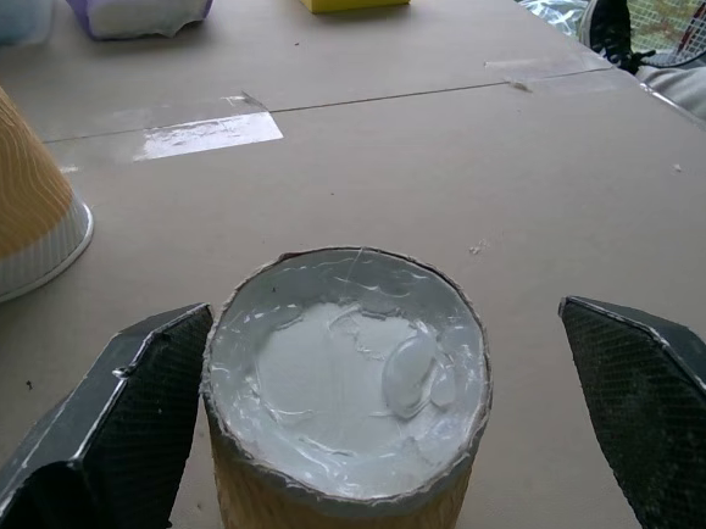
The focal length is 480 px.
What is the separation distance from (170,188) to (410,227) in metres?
0.121

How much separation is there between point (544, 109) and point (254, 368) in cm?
29.8

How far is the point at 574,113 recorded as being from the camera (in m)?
0.314

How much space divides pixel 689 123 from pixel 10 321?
0.391m

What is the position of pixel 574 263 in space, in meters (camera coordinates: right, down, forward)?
(0.097, 0.000, 0.212)

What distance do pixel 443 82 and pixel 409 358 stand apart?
0.292 metres

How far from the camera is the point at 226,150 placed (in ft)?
0.871

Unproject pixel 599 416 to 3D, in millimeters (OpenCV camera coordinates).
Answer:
(44, 27, 87)

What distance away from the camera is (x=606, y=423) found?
85 mm

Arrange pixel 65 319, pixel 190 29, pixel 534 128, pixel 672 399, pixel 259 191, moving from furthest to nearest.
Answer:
pixel 190 29 → pixel 534 128 → pixel 259 191 → pixel 65 319 → pixel 672 399

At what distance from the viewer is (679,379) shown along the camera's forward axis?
6.7 centimetres

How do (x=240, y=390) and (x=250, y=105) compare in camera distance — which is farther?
(x=250, y=105)

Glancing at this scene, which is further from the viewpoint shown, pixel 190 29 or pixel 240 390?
pixel 190 29

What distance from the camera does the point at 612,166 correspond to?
0.891 ft

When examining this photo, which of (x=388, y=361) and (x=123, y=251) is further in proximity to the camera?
(x=123, y=251)

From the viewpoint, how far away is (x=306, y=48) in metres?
0.363

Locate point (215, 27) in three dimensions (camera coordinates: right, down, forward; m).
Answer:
(-0.112, -0.193, 0.386)

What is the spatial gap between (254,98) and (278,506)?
0.276 m

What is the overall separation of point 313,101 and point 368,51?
0.289 ft

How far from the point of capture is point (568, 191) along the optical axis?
0.251 metres

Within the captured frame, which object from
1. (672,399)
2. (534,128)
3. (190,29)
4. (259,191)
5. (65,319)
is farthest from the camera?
(190,29)

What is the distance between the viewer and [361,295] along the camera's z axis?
92mm

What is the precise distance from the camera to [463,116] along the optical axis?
0.997 ft
